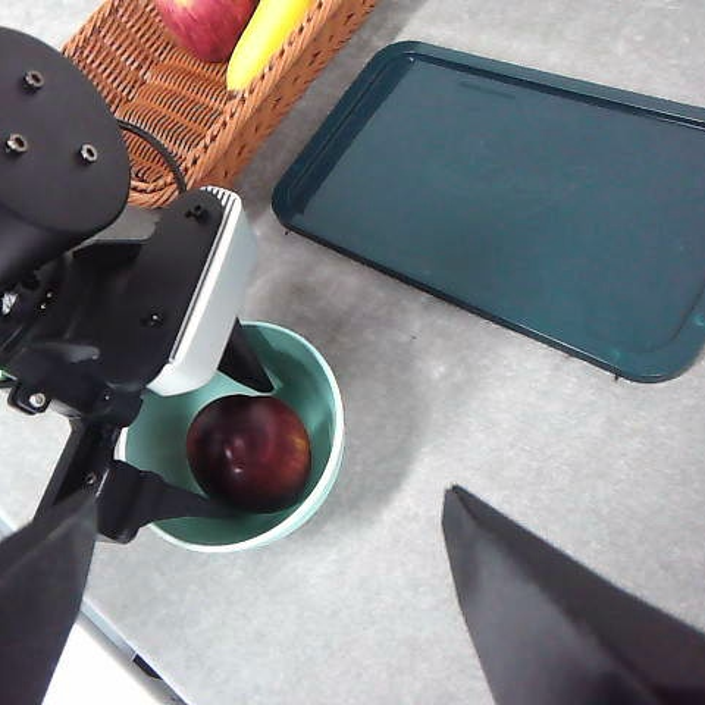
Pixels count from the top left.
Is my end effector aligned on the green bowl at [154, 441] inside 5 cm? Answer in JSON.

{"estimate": false}

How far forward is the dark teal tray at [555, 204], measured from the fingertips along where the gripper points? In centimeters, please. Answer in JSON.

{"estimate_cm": 27.7}

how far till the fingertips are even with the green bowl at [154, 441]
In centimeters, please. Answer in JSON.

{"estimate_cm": 20.9}

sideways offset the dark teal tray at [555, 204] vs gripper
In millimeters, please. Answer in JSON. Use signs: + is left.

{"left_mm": -163}

